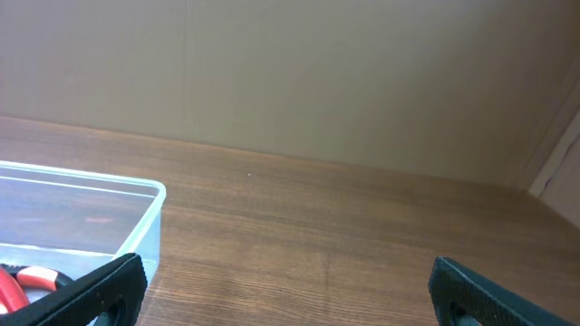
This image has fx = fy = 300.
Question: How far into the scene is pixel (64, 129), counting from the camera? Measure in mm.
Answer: 601mm

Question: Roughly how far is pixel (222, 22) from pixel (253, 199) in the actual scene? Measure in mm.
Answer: 326mm

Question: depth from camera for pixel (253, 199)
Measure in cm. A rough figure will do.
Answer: 47cm

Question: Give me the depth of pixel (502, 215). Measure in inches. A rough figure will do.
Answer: 21in

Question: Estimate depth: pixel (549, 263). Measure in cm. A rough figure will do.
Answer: 43cm

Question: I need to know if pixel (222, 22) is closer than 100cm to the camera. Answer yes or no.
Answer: Yes

